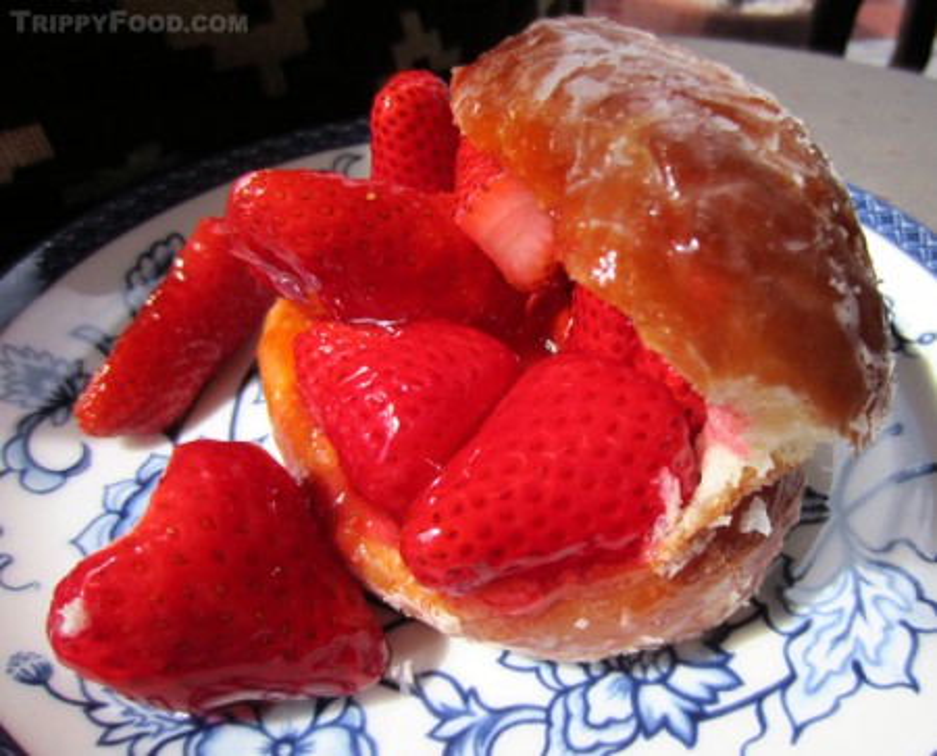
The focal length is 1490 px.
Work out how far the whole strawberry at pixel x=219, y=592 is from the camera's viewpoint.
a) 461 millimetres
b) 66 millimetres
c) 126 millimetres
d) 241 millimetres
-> d
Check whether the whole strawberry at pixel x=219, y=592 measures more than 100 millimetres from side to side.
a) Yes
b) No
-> b
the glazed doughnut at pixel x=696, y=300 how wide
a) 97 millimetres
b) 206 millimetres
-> a
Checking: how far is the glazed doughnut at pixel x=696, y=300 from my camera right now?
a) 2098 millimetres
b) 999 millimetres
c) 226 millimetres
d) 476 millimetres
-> c
